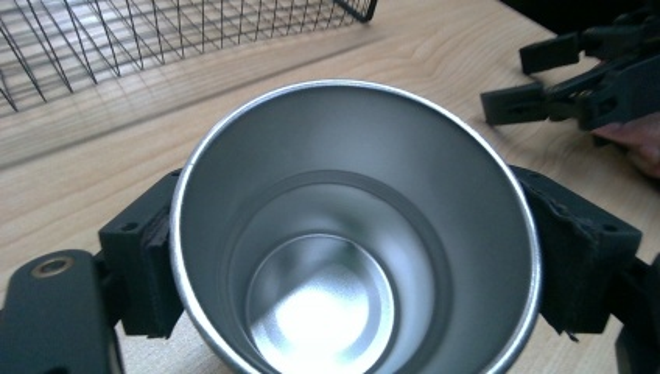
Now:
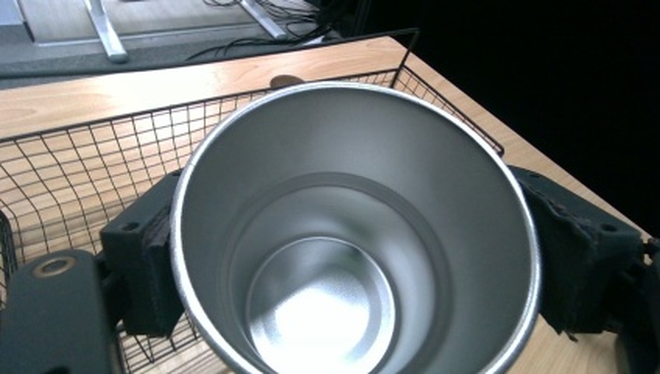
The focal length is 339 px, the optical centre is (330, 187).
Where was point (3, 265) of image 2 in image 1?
out of view
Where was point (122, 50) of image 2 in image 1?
out of view
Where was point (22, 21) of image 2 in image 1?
out of view
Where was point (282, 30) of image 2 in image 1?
out of view
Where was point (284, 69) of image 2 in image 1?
out of view
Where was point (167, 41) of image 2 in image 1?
out of view
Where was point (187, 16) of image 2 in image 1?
out of view
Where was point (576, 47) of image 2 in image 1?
out of view
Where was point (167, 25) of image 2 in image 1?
out of view
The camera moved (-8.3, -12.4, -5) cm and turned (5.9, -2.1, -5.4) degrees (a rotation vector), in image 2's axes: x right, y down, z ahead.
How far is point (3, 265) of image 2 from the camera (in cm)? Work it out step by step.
Same point in image 1: out of view, so can't triangulate
Estimated depth ~ 22.3 cm
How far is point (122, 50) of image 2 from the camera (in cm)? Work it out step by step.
Same point in image 1: out of view, so can't triangulate
Estimated depth ~ 140.5 cm
